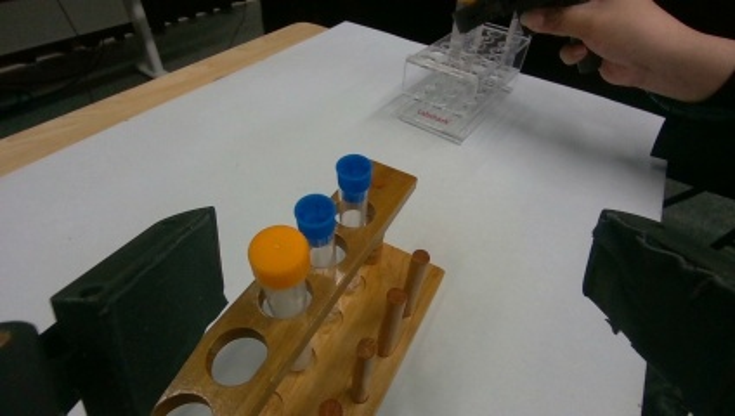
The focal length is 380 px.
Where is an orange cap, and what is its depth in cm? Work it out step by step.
Position in the image: (279, 245)
Edges: (279, 226), (279, 288)
Apparent size = 288 − 226 = 62 px
True size ≈ 2.2 cm
Depth = focal length × true size ÷ apparent size = 380 × 2.2 ÷ 62 = 13.5 cm
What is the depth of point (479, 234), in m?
0.310
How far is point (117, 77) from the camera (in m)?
1.676
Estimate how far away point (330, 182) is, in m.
0.345
